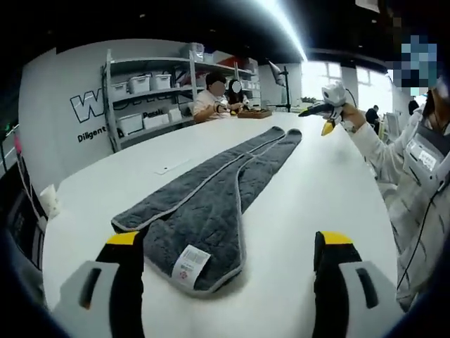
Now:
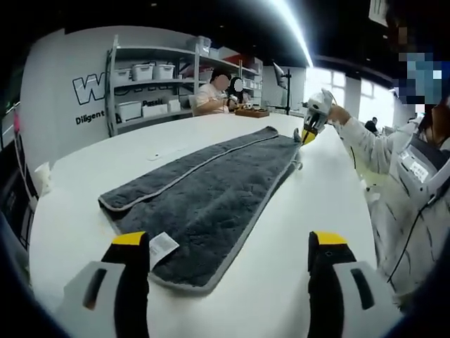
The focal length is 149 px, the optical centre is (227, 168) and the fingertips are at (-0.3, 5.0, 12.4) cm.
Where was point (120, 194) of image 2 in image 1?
[134, 213]
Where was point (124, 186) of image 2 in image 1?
[137, 205]
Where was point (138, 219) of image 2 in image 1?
[159, 239]
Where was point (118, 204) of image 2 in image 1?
[133, 224]
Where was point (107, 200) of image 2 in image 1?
[120, 221]
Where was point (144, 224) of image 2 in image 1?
[168, 244]
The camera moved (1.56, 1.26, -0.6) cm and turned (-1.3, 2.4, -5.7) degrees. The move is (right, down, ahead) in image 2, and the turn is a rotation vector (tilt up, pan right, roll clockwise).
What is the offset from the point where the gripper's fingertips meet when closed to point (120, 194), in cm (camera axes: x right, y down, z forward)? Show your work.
Match in image 1: (134, 213)
Lens distortion: too large to triangulate
Estimated depth: about 22.1 cm
Right of the camera: about -19.8 cm
Down from the camera: about 4.8 cm
From the fingertips = (right, down, depth) - fingertips = (-19.8, 4.8, 22.1) - (-0.3, 5.0, 12.4) = (-19.5, -0.2, 9.7) cm
If I closed now, would that point be between the fingertips? no
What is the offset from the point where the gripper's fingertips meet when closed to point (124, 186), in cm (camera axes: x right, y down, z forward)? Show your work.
Match in image 1: (137, 205)
Lens distortion: too large to triangulate
Estimated depth: about 25.0 cm
Right of the camera: about -21.0 cm
Down from the camera: about 3.6 cm
From the fingertips = (right, down, depth) - fingertips = (-21.0, 3.6, 25.0) - (-0.3, 5.0, 12.4) = (-20.7, -1.4, 12.6) cm
If I closed now, would that point be between the fingertips? no
